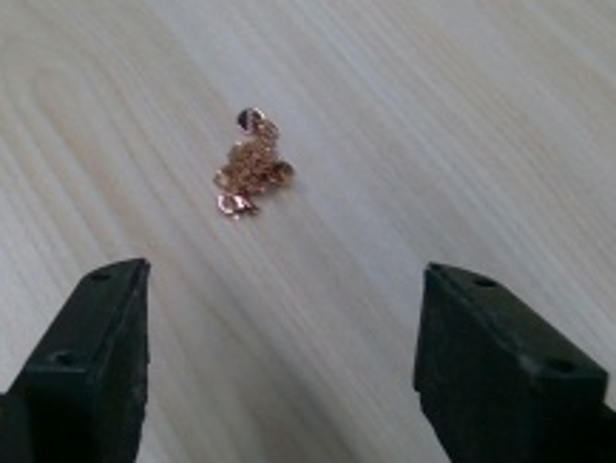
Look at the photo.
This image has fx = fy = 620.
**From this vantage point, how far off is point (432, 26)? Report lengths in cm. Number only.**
17.2

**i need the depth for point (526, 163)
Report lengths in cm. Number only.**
16.2

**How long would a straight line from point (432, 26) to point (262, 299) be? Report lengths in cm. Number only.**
8.6

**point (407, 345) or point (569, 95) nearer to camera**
point (407, 345)

